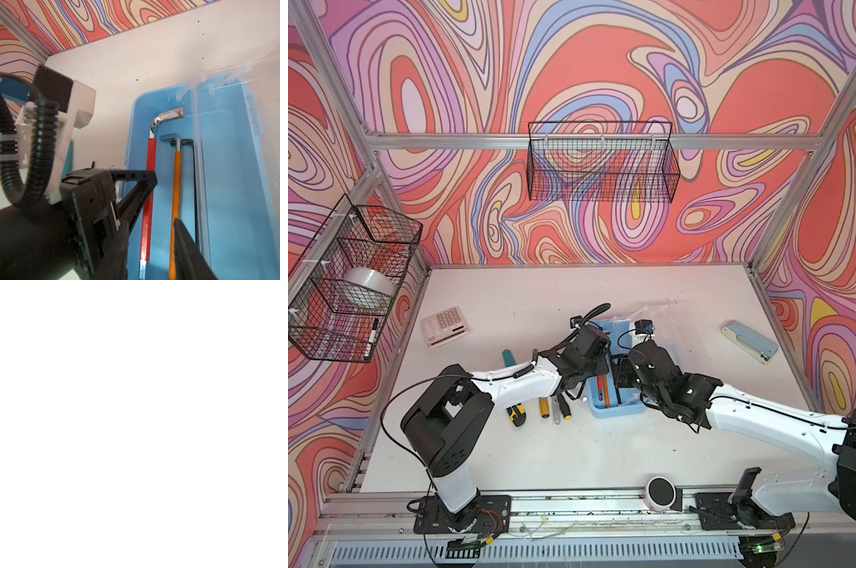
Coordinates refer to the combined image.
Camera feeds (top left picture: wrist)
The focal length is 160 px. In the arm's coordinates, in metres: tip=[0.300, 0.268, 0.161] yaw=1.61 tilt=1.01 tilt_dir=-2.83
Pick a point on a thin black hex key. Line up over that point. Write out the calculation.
Thin black hex key: pixel (194, 169)
Where the gripper would land: (190, 227)
Gap right in the image ~ 0.016 m
Gap up in the image ~ 0.073 m
Image right, in the arm's axes = (cos(yaw), sin(yaw)) = (cos(1.61), sin(1.61)) = (-0.039, 0.999)
Image up, in the arm's axes = (-sin(yaw), cos(yaw)) = (-0.999, -0.039)
Move = gap right * image right + gap up * image up = 0.016 * (-0.039, 0.999) + 0.073 * (-0.999, -0.039) = (-0.074, 0.013) m
Goal = tip + move = (0.300, 0.268) + (-0.074, 0.013) = (0.226, 0.281) m
Distance to move = sqrt((-0.074)**2 + 0.013**2) = 0.075 m
Lined up already (within 0.02 m)? 0.075 >= 0.02, so no
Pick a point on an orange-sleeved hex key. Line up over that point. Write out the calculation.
Orange-sleeved hex key: pixel (177, 184)
Where the gripper would land: (190, 227)
Gap right in the image ~ -0.011 m
Gap up in the image ~ 0.051 m
Image right, in the arm's axes = (cos(yaw), sin(yaw)) = (cos(1.61), sin(1.61)) = (-0.039, 0.999)
Image up, in the arm's axes = (-sin(yaw), cos(yaw)) = (-0.999, -0.039)
Move = gap right * image right + gap up * image up = -0.011 * (-0.039, 0.999) + 0.051 * (-0.999, -0.039) = (-0.051, -0.013) m
Goal = tip + move = (0.300, 0.268) + (-0.051, -0.013) = (0.249, 0.255) m
Distance to move = sqrt((-0.051)**2 + (-0.013)**2) = 0.053 m
Lined up already (within 0.02 m)? 0.053 >= 0.02, so no
